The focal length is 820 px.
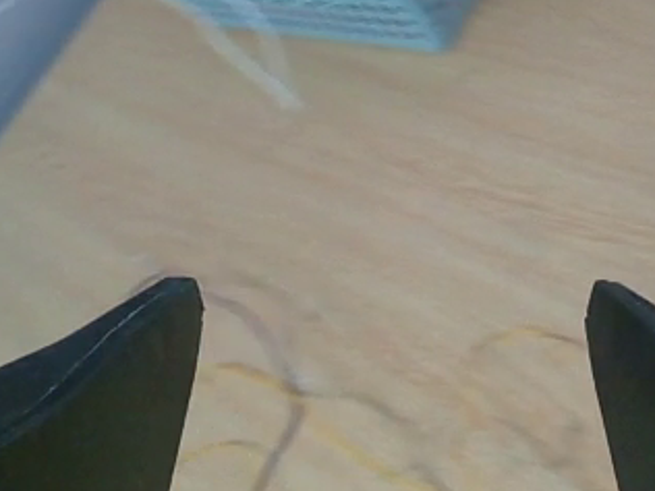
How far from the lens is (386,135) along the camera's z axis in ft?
1.888

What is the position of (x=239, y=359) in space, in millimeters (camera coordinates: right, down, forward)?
(-57, 75, 557)

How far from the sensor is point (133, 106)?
753mm

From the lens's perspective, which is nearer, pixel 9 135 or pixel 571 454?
pixel 571 454

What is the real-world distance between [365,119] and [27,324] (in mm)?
325

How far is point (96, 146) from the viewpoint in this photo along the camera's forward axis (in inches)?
29.73

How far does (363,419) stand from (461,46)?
272 mm

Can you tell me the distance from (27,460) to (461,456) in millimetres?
385

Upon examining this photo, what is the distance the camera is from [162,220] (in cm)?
66.2

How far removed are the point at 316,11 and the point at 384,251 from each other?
0.198m

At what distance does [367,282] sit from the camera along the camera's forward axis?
1.734 feet

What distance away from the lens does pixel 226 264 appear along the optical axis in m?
0.603

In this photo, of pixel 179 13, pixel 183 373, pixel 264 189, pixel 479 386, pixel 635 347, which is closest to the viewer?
pixel 635 347

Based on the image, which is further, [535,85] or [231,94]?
[231,94]

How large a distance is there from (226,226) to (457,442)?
0.837 feet

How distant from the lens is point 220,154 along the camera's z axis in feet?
2.162

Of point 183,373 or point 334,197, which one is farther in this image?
point 334,197

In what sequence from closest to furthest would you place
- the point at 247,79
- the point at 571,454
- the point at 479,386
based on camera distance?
the point at 571,454 → the point at 479,386 → the point at 247,79

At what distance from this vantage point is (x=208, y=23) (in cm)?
74.9

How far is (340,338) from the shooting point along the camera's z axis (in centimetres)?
52.1

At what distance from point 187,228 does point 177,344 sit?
0.511 metres

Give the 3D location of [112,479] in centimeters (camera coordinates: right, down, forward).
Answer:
(-2.7, 3.0, 11.0)

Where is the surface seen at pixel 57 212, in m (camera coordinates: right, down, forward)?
(-0.235, -0.030, 0.741)
